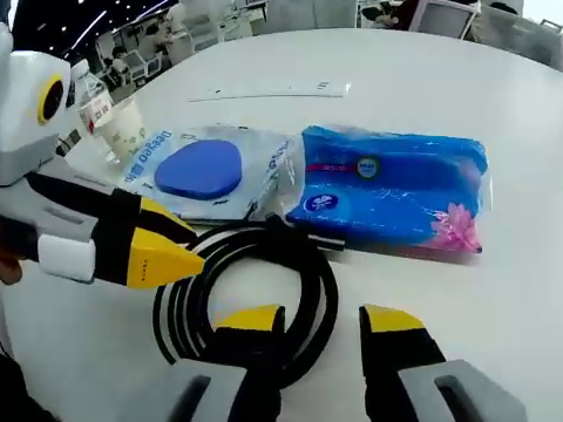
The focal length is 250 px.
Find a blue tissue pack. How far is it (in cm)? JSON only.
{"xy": [395, 198], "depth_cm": 17.2}
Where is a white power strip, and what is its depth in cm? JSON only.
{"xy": [266, 90], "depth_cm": 37.8}
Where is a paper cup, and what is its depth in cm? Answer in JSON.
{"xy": [122, 130], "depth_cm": 23.5}
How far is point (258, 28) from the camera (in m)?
3.08
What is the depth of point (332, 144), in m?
0.18
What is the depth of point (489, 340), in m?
0.11
